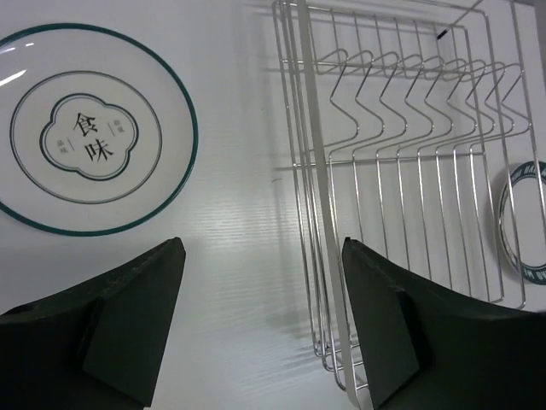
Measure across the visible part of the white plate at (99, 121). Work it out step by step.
True span ~ 18.6 cm
Opposite edges: (98, 27), (98, 234)
Span in pixels = 234 - 27 = 207 px
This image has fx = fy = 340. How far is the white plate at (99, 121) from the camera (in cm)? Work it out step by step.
Distance = focal length * true span / span in pixels = 340 * 18.6 / 207 = 30.6 cm
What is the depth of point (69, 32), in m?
0.290
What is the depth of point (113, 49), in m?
0.302
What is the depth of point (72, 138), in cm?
28.5
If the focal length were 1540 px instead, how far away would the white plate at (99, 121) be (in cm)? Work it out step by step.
Distance = focal length * true span / span in pixels = 1540 * 18.6 / 207 = 138.4 cm
